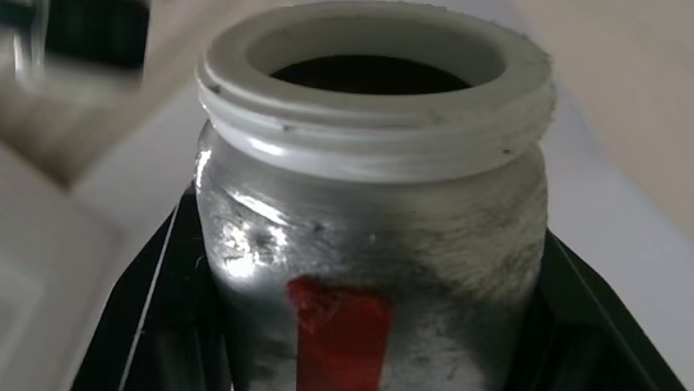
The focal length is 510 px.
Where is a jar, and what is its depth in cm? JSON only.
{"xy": [371, 174], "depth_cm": 5.4}
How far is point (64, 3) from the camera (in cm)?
18.0
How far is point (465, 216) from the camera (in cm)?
5.6
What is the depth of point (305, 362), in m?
0.063
